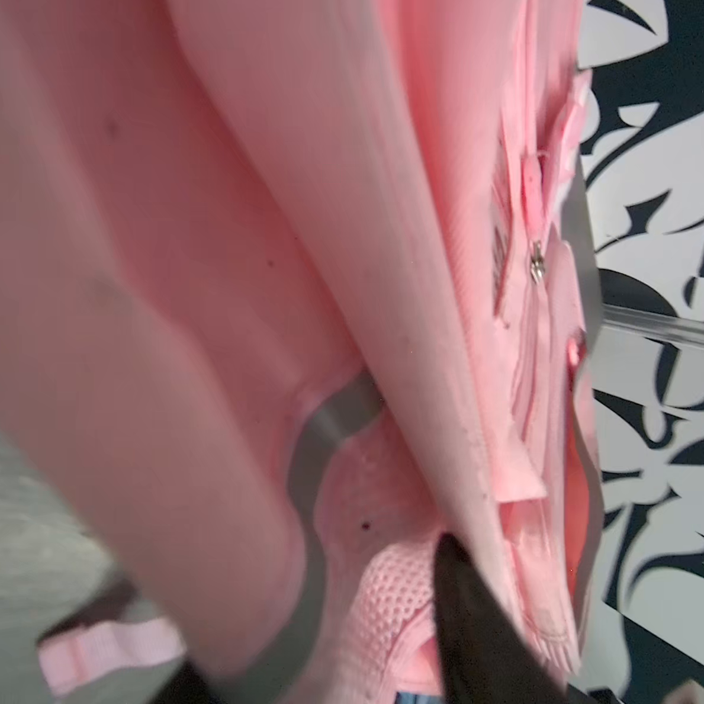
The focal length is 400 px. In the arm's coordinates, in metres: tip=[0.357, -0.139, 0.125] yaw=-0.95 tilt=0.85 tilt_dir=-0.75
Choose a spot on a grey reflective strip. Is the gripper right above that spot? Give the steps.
Grey reflective strip: at (272, 680)
Where the gripper would land: (155, 410)
Offset right in the image ≈ -0.027 m, ignoring height (the point only appears right of the landing spot because of the viewpoint)
Offset up in the image ≈ 0.001 m
Image right, in the arm's axes = (cos(yaw), sin(yaw)) = (cos(-0.95), sin(-0.95)) = (0.582, -0.813)
Image up, in the arm's axes = (-sin(yaw), cos(yaw)) = (0.813, 0.582)
Move = offset right × image right + offset up × image up = -0.027 × (0.582, -0.813) + 0.001 × (0.813, 0.582) = (-0.015, 0.023) m
New position = tip + move = (0.357, -0.139) + (-0.015, 0.023) = (0.342, -0.116) m
Length of the move = √((-0.015)² + 0.023²) = 0.027 m
Lined up (within 0.02 m)? 0.027 ≥ 0.02, so no
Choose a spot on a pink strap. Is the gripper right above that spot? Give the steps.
Pink strap: at (78, 655)
Where the gripper would land: (155, 410)
Offset right in the image ≈ -0.042 m
Offset up in the image ≈ -0.089 m
Image right, in the arm's axes = (cos(yaw), sin(yaw)) = (cos(-0.95), sin(-0.95)) = (0.582, -0.813)
Image up, in the arm's axes = (-sin(yaw), cos(yaw)) = (0.813, 0.582)
Move = offset right × image right + offset up × image up = -0.042 × (0.582, -0.813) + (-0.089) × (0.813, 0.582) = (-0.097, -0.018) m
New position = tip + move = (0.357, -0.139) + (-0.097, -0.018) = (0.260, -0.157) m
Length of the move = √((-0.097)² + (-0.018)²) = 0.099 m
Lined up (within 0.02 m)? 0.099 ≥ 0.02, so no
